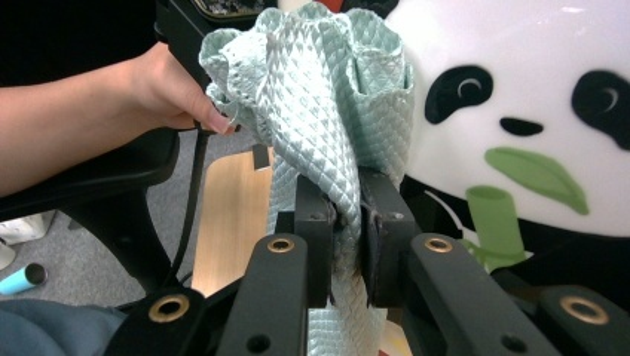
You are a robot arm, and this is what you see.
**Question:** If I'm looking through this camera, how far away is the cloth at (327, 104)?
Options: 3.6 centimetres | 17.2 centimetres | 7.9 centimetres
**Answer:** 7.9 centimetres

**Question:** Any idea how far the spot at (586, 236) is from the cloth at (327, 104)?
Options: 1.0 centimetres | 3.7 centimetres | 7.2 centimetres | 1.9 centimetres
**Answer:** 7.2 centimetres

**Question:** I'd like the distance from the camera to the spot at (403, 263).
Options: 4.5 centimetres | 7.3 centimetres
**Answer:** 7.3 centimetres

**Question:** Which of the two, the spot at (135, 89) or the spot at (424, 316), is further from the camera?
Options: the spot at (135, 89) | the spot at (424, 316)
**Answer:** the spot at (135, 89)

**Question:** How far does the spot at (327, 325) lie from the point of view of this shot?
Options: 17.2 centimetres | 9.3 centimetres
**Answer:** 9.3 centimetres

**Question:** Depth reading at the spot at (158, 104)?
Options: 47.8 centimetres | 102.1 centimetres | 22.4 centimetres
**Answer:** 22.4 centimetres

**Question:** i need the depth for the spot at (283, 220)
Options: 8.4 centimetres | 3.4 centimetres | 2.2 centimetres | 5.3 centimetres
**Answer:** 8.4 centimetres

